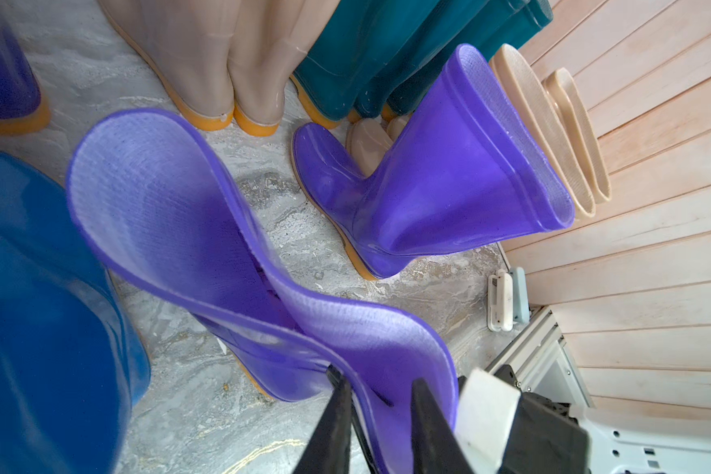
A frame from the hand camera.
[request] How far in front of the tool tip does the purple rain boot at [463, 187] sit along the tool axis, ignoring sideways offset? Reply in plain English.
[reply] The purple rain boot at [463, 187] is 16.9 centimeters ahead.
[request] What's the lateral misalignment of the purple rain boot at [463, 187] relative to the jaws? Reply in plain English.
[reply] Maybe 7.1 centimeters right.
